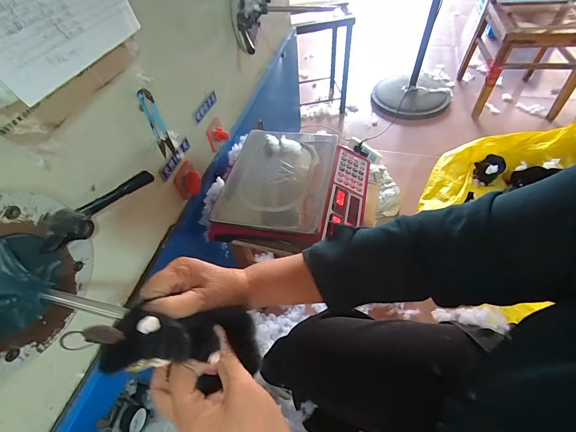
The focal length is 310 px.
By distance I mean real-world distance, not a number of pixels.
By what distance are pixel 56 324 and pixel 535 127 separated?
2019 mm

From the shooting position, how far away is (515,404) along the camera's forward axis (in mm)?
209

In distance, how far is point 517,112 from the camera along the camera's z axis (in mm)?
1640

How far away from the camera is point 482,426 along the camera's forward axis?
9.36 inches

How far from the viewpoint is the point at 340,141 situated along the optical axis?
145.3 cm

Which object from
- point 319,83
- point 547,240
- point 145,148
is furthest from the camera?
point 319,83

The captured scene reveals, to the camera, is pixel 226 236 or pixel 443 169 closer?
pixel 226 236

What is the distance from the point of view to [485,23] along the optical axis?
154.6cm

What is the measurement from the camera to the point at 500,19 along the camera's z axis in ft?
4.438

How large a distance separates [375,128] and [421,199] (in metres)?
0.625

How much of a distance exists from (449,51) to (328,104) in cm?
111.3

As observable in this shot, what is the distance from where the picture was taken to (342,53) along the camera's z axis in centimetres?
153.7

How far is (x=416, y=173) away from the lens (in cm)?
137.0

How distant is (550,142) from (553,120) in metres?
0.251

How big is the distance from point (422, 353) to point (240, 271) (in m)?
0.273

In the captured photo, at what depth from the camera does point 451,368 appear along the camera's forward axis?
1.274 feet

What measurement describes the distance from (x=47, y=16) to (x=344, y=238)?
0.361 meters

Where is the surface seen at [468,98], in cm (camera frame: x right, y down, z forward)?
(101.7, -66.4, 173.3)

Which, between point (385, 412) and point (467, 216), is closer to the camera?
point (467, 216)

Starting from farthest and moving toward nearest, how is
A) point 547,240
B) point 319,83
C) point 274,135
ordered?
point 319,83 → point 274,135 → point 547,240

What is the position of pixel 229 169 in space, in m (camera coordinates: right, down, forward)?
(-0.141, -0.110, 0.734)

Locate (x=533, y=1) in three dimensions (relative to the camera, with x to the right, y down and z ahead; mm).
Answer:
(1193, -1041, 1493)

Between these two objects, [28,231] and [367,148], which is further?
[367,148]
